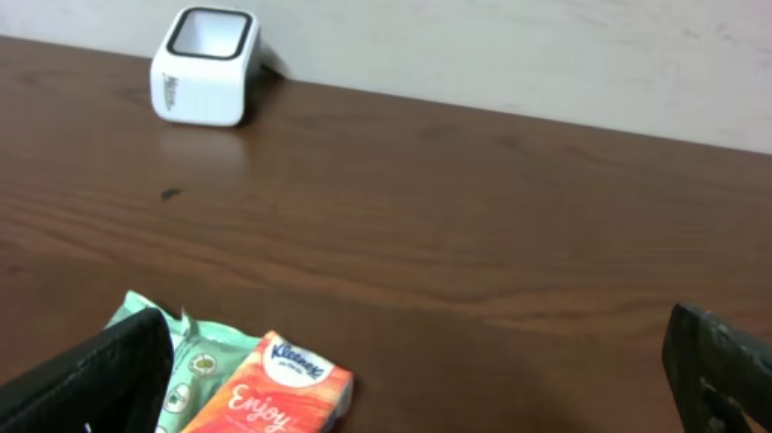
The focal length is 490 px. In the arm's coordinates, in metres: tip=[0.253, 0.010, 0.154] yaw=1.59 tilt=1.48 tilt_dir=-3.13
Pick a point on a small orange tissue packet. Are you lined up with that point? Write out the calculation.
Small orange tissue packet: pixel (281, 400)
Going straight down, the gripper lands: below the picture
Offset right in the picture ≈ -0.045 m
Offset up in the picture ≈ 0.071 m
Picture right, in the arm's axes = (cos(yaw), sin(yaw)) = (cos(1.59), sin(1.59)) = (-0.019, 1.000)
Picture up, in the arm's axes = (-sin(yaw), cos(yaw)) = (-1.000, -0.019)
Move = offset right × picture right + offset up × picture up = -0.045 × (-0.019, 1.000) + 0.071 × (-1.000, -0.019) = (-0.070, -0.046) m
Target = tip + move = (0.253, 0.010) + (-0.070, -0.046) = (0.183, -0.036) m
Distance to move = √((-0.070)² + (-0.046)²) = 0.084 m
Lined up (within 0.02 m)? 0.084 ≥ 0.02, so no
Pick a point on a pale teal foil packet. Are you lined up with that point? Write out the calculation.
Pale teal foil packet: pixel (210, 346)
Going straight down, the gripper lands: below the picture
Offset right in the picture ≈ -0.086 m
Offset up in the picture ≈ 0.099 m
Picture right, in the arm's axes = (cos(yaw), sin(yaw)) = (cos(1.59), sin(1.59)) = (-0.019, 1.000)
Picture up, in the arm's axes = (-sin(yaw), cos(yaw)) = (-1.000, -0.019)
Move = offset right × picture right + offset up × picture up = -0.086 × (-0.019, 1.000) + 0.099 × (-1.000, -0.019) = (-0.097, -0.088) m
Target = tip + move = (0.253, 0.010) + (-0.097, -0.088) = (0.156, -0.078) m
Distance to move = √((-0.097)² + (-0.088)²) = 0.131 m
Lined up (within 0.02 m)? 0.131 ≥ 0.02, so no
